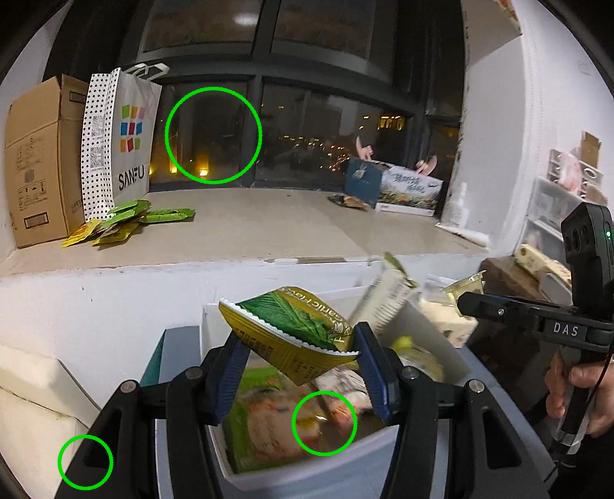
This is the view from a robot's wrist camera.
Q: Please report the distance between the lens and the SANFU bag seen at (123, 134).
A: The camera depth at the SANFU bag seen at (123, 134) is 418 mm.
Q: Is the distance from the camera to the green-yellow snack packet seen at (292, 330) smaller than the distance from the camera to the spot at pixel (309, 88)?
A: yes
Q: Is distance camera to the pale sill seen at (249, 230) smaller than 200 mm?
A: no
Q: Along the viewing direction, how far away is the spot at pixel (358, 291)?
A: The photo places the spot at pixel (358, 291) at a depth of 348 mm.
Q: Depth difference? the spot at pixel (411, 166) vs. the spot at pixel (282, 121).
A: Along the depth axis, the spot at pixel (411, 166) lies beyond the spot at pixel (282, 121) by 199 mm.
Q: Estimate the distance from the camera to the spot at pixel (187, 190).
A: The camera's distance to the spot at pixel (187, 190) comes out to 705 mm.
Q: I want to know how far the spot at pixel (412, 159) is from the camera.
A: Relative to the camera, the spot at pixel (412, 159) sits at a depth of 926 mm.
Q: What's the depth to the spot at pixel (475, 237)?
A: In this image, the depth of the spot at pixel (475, 237) is roughly 633 mm.
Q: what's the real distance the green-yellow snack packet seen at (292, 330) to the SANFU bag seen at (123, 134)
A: The distance separating the green-yellow snack packet seen at (292, 330) and the SANFU bag seen at (123, 134) is roughly 686 mm.
